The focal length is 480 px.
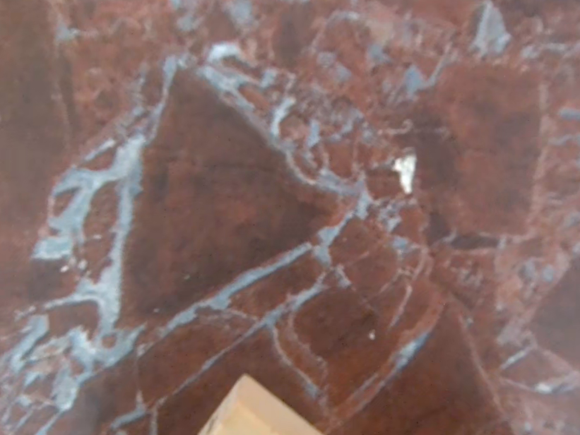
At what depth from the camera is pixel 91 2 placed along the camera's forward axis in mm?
93

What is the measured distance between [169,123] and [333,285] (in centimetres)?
4.4

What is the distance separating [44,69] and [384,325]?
0.08m

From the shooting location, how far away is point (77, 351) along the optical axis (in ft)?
0.32

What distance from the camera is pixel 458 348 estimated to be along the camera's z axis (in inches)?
3.72

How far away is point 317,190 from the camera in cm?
9.4

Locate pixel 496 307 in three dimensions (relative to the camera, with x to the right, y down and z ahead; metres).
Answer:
(0.041, 0.017, 0.094)

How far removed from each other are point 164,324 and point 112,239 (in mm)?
19

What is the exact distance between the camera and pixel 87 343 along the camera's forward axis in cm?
9.7

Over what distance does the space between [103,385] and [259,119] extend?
0.192 ft

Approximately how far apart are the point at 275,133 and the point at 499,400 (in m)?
0.07

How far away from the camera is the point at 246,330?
9.6 centimetres

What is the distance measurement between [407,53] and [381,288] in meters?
0.04

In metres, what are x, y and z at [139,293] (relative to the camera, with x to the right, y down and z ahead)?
(-0.030, 0.014, 0.096)

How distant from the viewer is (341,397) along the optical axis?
96 mm

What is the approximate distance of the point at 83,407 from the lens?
9.7cm

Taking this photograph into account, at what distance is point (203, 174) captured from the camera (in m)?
0.09

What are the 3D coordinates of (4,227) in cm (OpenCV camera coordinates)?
(-5.5, 0.2, 9.6)
